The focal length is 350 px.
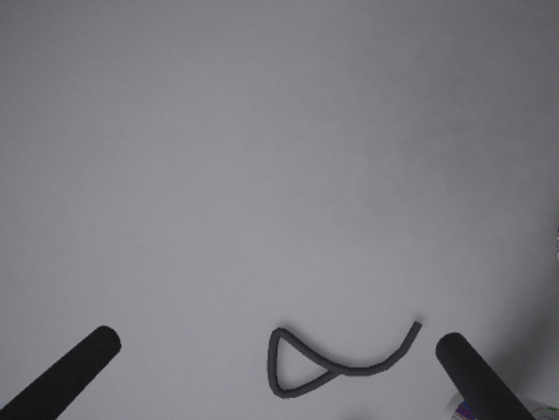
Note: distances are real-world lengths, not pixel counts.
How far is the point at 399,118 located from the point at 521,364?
0.232 metres

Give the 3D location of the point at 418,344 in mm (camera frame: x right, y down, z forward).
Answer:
(101, 99, 230)

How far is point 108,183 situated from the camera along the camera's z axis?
0.265 metres

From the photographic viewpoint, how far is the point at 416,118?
0.889ft

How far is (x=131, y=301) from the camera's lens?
243 millimetres

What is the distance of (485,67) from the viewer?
0.930 ft

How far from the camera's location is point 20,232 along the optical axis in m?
0.258

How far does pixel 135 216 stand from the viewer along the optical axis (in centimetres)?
25.8

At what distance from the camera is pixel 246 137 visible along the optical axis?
27.0 cm

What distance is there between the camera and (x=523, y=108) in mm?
273

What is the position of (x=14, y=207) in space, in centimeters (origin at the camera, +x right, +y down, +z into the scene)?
(-24.8, -0.2, 26.4)

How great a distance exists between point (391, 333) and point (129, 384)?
0.657 feet

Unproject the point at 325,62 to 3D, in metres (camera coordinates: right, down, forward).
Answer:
(0.038, -0.128, 0.285)

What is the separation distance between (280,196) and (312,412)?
16.0 centimetres

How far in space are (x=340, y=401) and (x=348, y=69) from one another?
26.6 centimetres

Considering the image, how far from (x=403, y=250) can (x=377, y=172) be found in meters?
0.063

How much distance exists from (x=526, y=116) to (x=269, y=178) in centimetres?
25.3

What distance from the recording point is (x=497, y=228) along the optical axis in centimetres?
24.7
